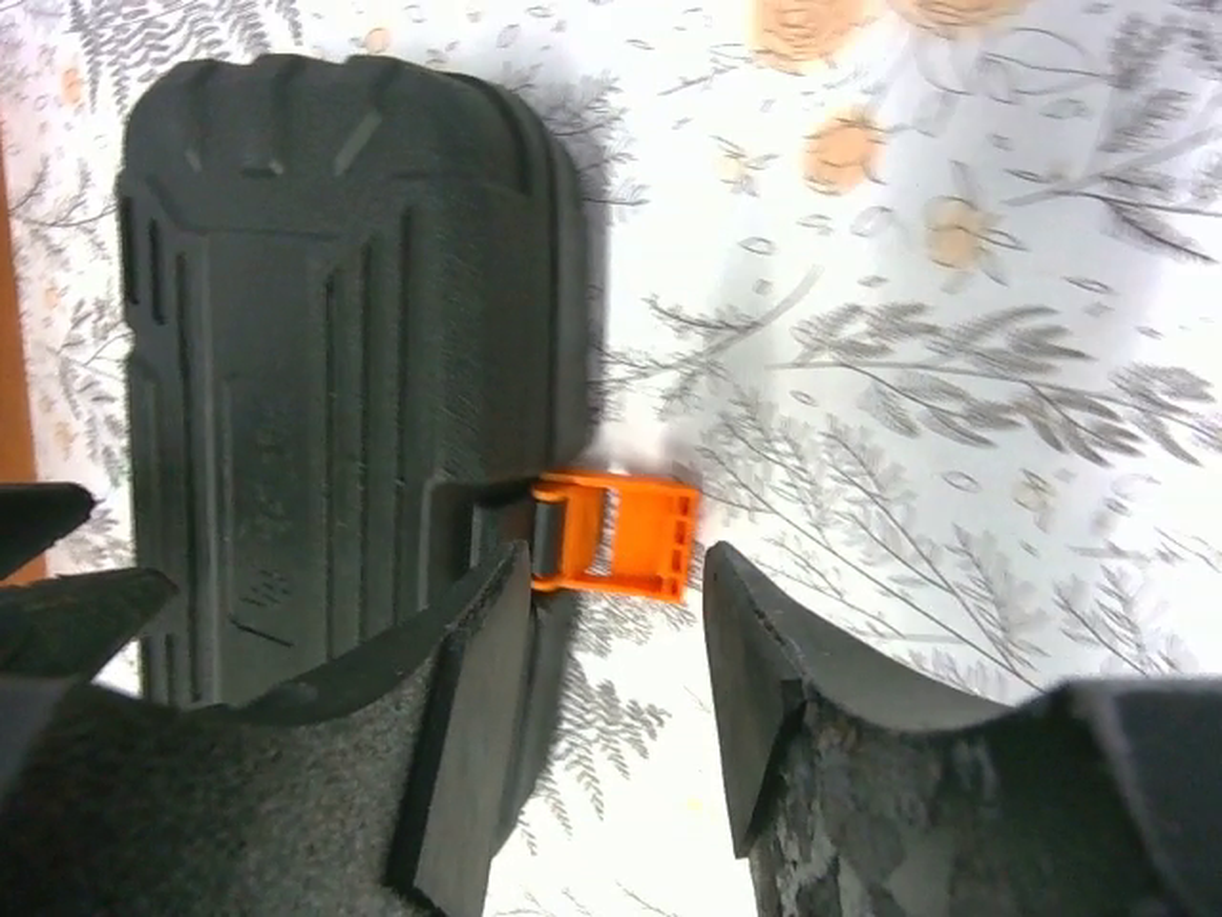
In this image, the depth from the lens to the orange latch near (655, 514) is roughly 232 mm.
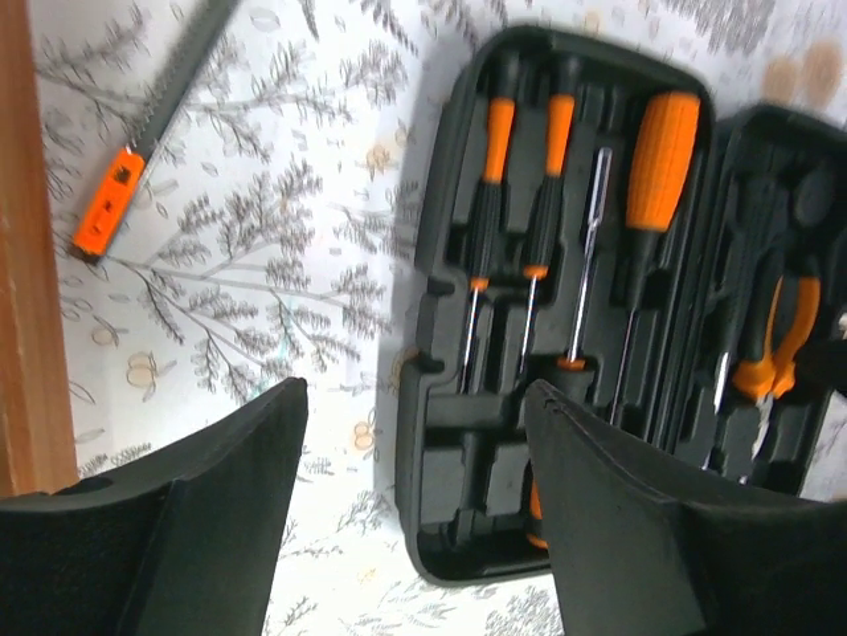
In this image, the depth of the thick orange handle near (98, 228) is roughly 180 mm.
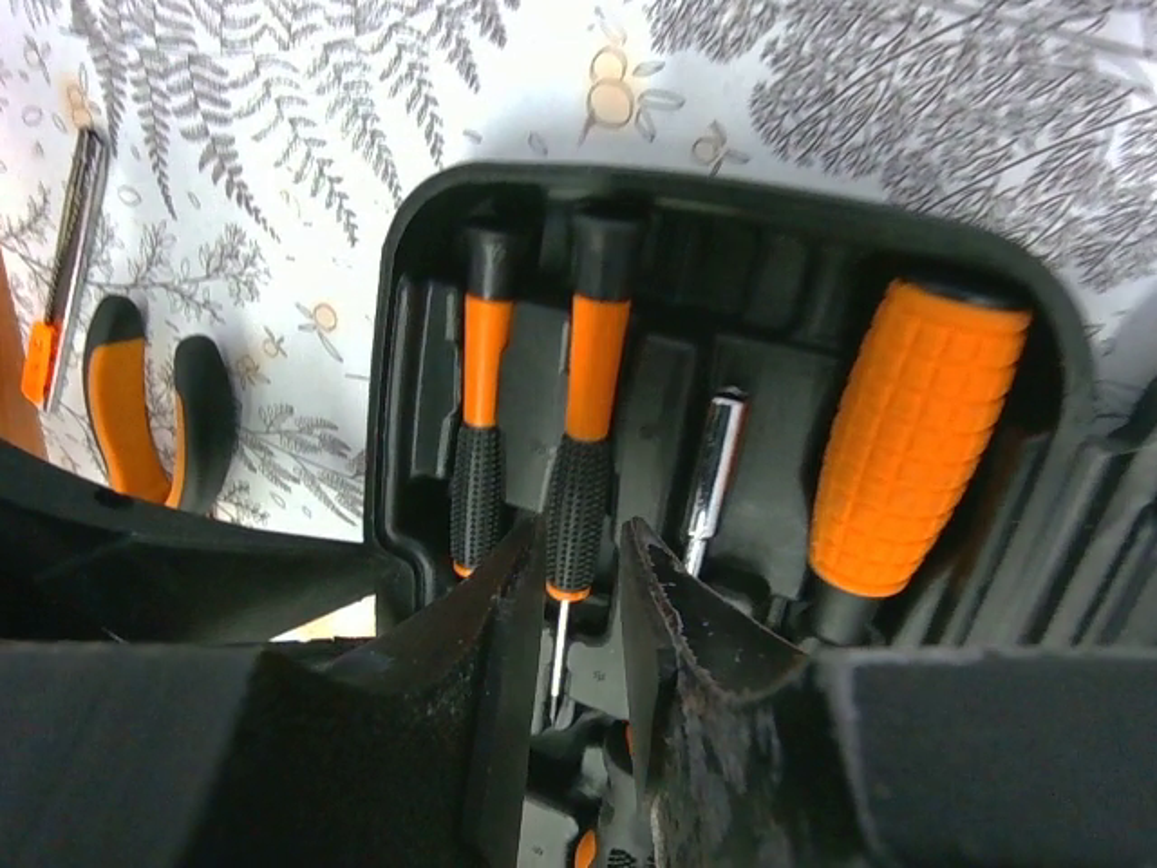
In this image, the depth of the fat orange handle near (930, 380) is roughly 121 mm.
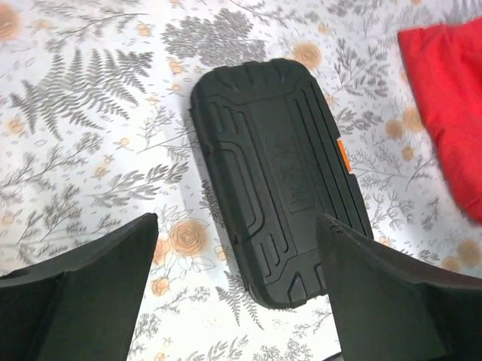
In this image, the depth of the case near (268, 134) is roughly 290 mm.
